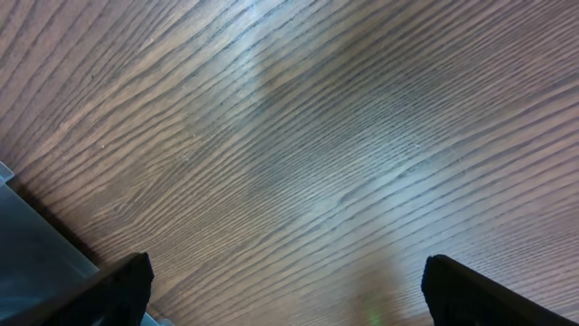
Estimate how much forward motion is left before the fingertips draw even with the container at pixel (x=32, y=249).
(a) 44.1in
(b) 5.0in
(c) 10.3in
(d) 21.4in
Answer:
b
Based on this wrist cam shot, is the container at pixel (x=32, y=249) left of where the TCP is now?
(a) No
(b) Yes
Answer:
b
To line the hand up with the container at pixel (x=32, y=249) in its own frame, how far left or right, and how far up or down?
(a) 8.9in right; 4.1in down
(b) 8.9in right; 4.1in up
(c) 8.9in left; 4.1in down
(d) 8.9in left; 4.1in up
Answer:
c
